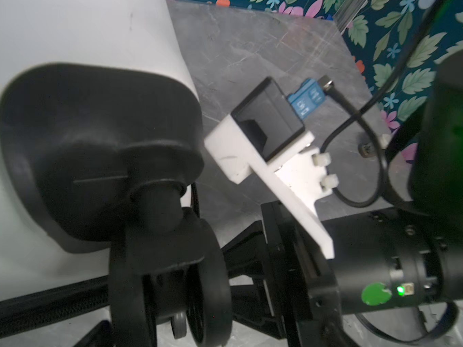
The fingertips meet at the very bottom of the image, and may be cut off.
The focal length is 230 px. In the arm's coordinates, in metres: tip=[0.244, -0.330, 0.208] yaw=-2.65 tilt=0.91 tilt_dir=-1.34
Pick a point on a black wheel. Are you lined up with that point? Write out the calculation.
Black wheel: pixel (210, 279)
Spot straight below the gripper: (216, 334)
Error right in the image ~ -0.008 m
Error up in the image ~ 0.018 m
Image right, in the arm's axes = (cos(yaw), sin(yaw)) = (cos(-2.65), sin(-2.65)) = (-0.882, -0.472)
Image up, in the arm's axes = (-sin(yaw), cos(yaw)) = (0.472, -0.882)
Move = error right * image right + error up * image up = -0.008 * (-0.882, -0.472) + 0.018 * (0.472, -0.882) = (0.016, -0.012) m
New position = tip + move = (0.244, -0.330) + (0.016, -0.012) = (0.260, -0.342) m
Distance to move = sqrt(0.016**2 + (-0.012)**2) = 0.02000 m
Lined up (within 0.02 m)? 0.02000 >= 0.02, so no
